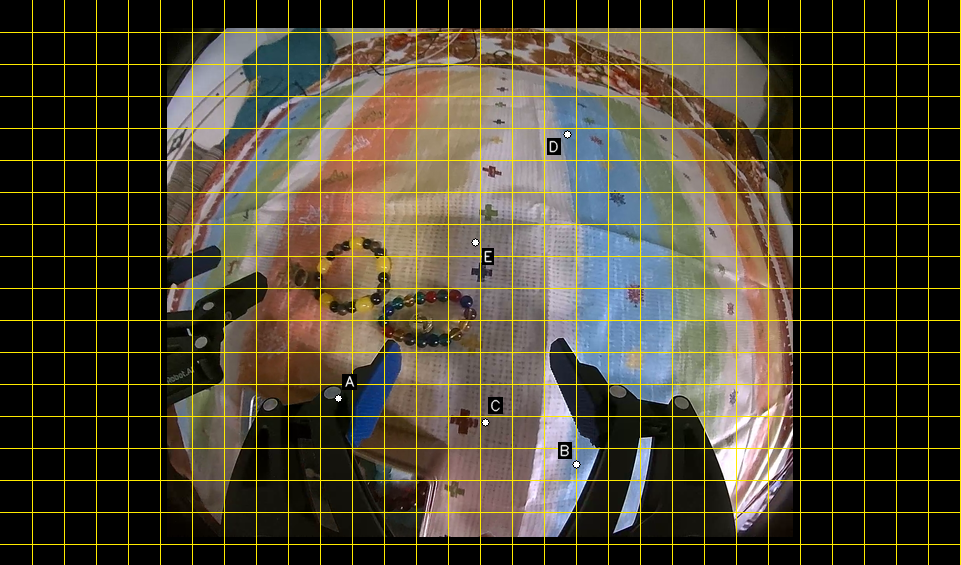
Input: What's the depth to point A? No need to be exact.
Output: 7 cm
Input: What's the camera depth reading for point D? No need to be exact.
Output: 27 cm
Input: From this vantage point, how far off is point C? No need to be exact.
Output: 15 cm
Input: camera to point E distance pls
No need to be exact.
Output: 20 cm
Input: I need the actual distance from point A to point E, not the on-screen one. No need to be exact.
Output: 16 cm
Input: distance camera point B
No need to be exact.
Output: 13 cm
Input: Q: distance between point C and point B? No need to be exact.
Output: 8 cm
